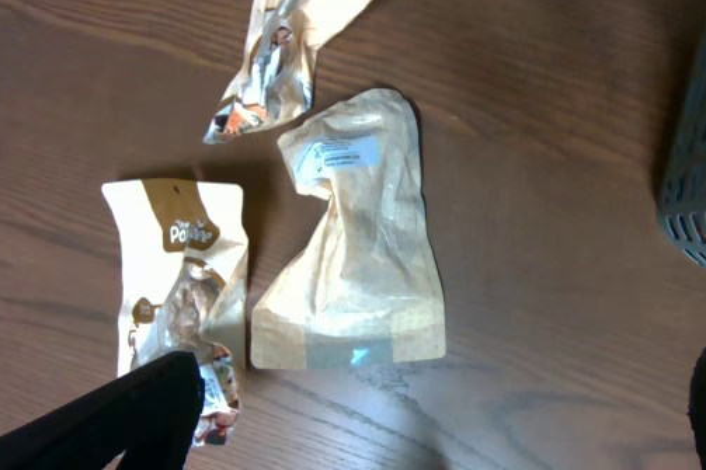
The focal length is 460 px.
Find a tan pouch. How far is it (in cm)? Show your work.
Position in the image: (348, 310)
Opposite edges: (331, 107), (349, 364)
Size in the image = sqrt((349 - 331)**2 + (364 - 107)**2) = 258 px
Real size ~ 20.7 cm
Depth = focal length * real size / size in the image = 460 * 20.7 / 258 = 36.9 cm
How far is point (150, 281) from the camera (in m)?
0.397
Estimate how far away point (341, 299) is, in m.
0.350
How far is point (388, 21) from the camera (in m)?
0.398
